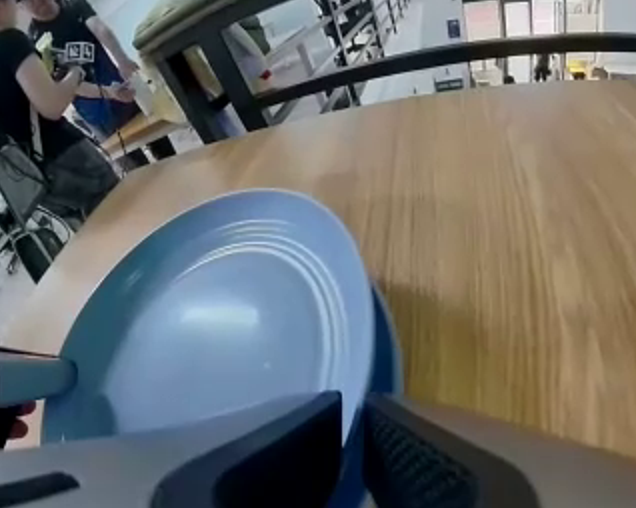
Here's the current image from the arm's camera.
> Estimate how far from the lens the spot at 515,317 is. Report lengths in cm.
About 15.7 centimetres.
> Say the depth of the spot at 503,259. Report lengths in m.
About 0.184 metres.
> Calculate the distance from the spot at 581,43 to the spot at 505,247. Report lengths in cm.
About 47.9 centimetres.
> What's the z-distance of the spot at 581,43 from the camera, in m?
About 0.320 metres.
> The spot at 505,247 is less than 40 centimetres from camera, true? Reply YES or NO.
YES.
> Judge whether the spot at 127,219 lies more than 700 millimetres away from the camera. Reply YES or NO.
NO.
